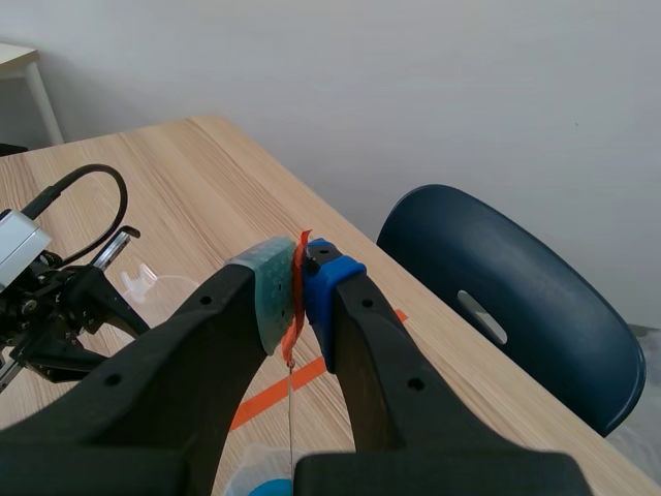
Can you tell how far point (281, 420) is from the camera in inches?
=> 17.1 inches.
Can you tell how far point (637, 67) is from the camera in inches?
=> 34.4 inches.
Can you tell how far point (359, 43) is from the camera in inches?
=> 39.1 inches.
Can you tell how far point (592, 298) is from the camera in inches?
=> 20.4 inches.
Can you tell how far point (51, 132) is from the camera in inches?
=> 52.0 inches.
